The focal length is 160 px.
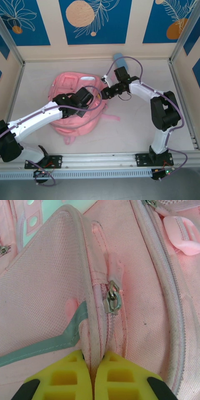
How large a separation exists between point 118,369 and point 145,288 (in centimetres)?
5.3

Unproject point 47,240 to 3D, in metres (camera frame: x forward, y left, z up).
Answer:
(0.115, 0.037, 0.042)

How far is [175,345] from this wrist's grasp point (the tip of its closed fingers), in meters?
0.047

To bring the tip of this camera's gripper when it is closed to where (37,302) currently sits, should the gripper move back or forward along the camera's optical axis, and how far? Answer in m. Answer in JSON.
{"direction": "forward", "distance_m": 0.030}

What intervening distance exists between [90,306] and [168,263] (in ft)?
0.203

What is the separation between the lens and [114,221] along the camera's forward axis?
0.392ft

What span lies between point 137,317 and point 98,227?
6.8 centimetres

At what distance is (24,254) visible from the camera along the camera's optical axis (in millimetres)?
133

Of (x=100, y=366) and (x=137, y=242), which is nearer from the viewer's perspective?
(x=100, y=366)

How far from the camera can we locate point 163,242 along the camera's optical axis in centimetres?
11.2

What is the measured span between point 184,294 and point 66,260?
0.259 ft

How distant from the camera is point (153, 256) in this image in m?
0.106

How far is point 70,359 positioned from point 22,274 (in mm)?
92

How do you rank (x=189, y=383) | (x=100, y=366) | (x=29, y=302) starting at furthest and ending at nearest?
(x=29, y=302) > (x=189, y=383) > (x=100, y=366)

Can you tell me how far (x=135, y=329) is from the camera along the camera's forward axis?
100 millimetres

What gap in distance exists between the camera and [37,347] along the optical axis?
12.3 cm

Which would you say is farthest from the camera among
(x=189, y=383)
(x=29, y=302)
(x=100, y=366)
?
(x=29, y=302)

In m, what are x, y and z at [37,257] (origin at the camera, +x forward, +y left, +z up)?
(0.123, 0.048, 0.032)

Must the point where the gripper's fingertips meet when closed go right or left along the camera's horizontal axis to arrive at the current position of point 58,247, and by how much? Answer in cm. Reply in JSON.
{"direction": "left", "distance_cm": 2.4}

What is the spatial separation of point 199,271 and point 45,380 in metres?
0.126

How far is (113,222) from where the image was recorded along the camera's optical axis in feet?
0.392

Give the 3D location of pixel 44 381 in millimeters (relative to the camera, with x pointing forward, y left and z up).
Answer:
(60, 21, -31)

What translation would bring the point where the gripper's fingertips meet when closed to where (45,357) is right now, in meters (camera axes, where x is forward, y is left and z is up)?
(0.026, 0.037, -0.008)

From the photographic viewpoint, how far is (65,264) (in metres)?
0.105

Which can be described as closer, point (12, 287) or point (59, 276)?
point (59, 276)

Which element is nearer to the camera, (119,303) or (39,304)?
(119,303)

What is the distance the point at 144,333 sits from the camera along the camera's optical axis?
99mm
